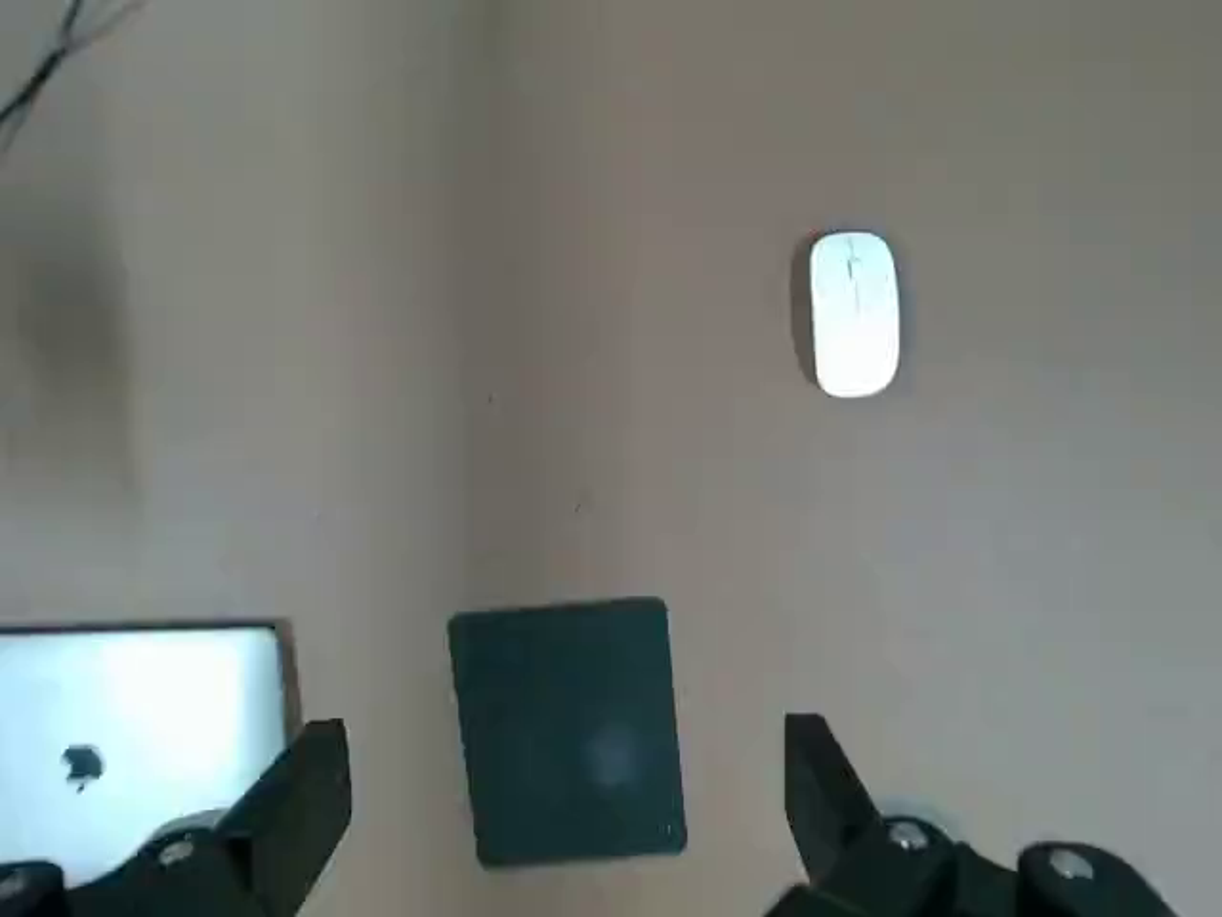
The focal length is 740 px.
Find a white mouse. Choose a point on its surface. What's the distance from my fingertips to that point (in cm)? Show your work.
Where the fingertips would meet: at (572, 721), depth ~ 15.6 cm
White mouse: at (854, 285), depth ~ 49.9 cm
Ahead = object depth - fingertip depth = 49.9 - 15.6 = 34.3 cm
Right of the fingertips ~ 17.2 cm
Down from the fingertips ~ -17.4 cm
Distance = sqrt(ahead**2 + right**2 + down**2) = sqrt(34.3**2 + 17.2**2 + (-17.4)**2) = 42.1 cm
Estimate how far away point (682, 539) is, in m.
0.540
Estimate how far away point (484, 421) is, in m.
0.532
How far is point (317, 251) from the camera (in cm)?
52.0
